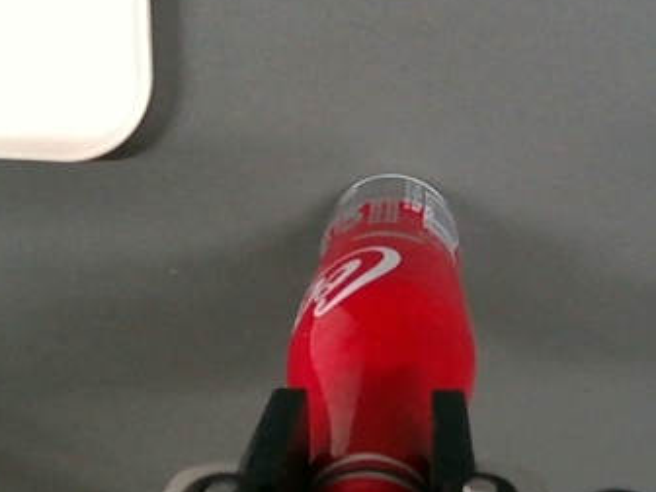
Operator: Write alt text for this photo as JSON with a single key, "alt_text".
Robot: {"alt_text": "A red Coca-Cola bottle between two dark gripper fingers on a grey surface, with part of a white object at the top left."}
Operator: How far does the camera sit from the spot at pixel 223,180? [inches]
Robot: 11.7
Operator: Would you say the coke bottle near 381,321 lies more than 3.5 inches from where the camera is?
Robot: yes
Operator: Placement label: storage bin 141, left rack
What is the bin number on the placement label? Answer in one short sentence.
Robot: The bin number is 141.
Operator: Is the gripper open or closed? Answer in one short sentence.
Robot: The gripper is open, with its fingers apart.
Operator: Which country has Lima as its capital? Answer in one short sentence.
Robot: Lima is the capital of Peru.
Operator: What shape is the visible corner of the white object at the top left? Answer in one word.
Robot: Rounded
